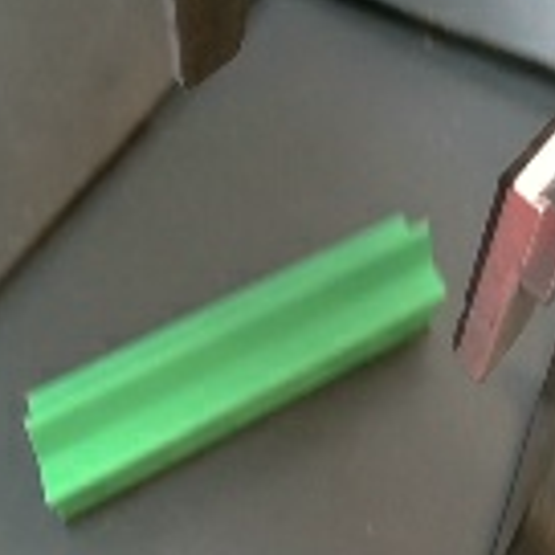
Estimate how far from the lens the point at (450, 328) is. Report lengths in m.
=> 0.256 metres
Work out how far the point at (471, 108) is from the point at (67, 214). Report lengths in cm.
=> 20.1 centimetres
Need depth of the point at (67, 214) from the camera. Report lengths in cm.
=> 29.5 centimetres
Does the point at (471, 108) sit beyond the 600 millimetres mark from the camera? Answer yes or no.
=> no
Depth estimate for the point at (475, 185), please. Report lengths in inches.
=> 11.7 inches
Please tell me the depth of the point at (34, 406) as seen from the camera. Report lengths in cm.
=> 21.7 centimetres
